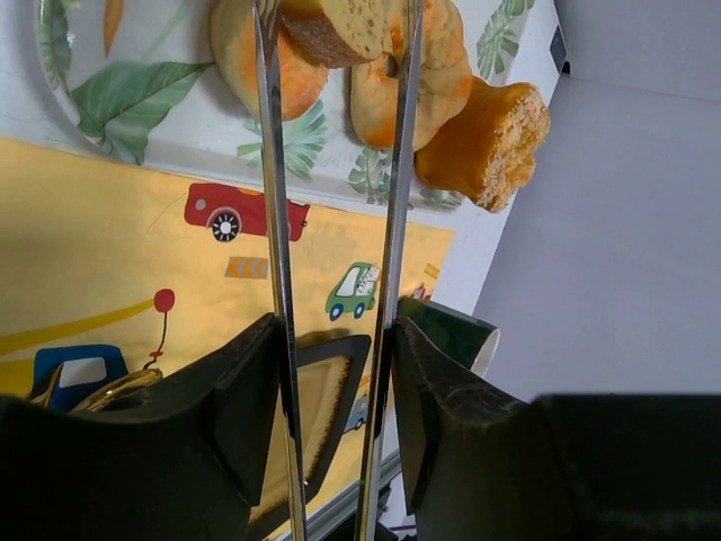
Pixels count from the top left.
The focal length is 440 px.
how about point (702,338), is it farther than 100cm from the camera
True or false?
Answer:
False.
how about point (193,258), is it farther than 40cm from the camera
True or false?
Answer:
False.
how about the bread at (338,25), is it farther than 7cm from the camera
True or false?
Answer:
True.
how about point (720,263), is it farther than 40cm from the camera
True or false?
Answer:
True.
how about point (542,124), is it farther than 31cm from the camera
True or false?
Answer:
True.
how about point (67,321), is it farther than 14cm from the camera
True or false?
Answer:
True.
